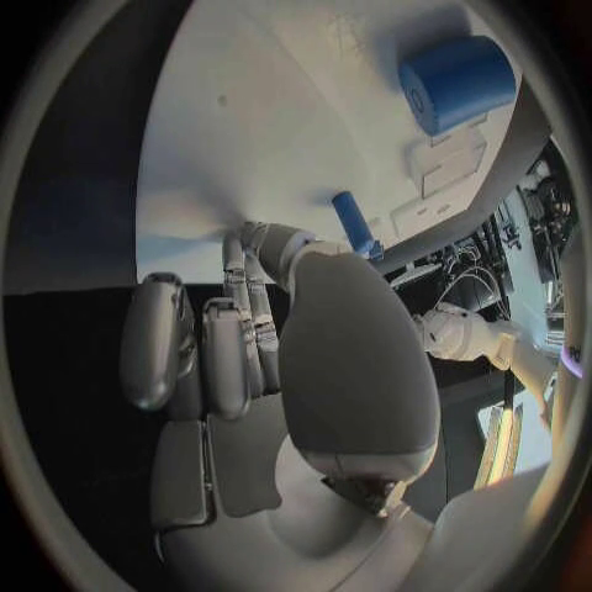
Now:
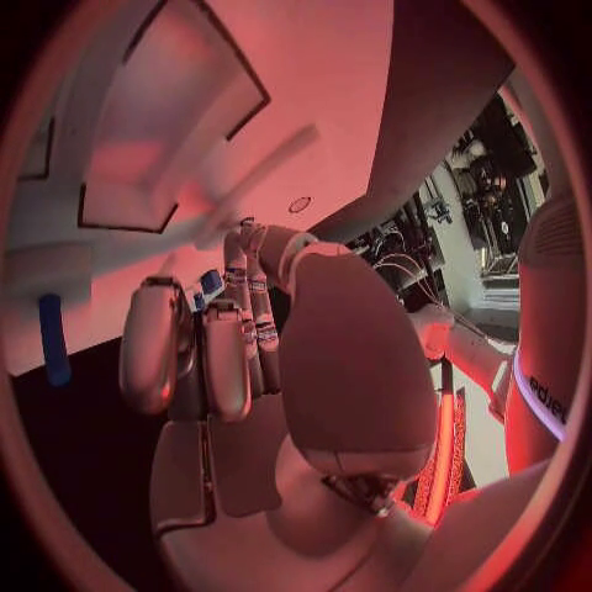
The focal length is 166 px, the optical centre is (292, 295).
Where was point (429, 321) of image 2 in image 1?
[500, 330]
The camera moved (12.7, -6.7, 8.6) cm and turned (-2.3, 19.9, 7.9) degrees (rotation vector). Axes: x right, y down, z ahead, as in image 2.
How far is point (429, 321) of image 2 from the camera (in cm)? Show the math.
In image 1: (500, 330)
Lens distortion: too large to triangulate
Estimated depth ≈ 38.3 cm
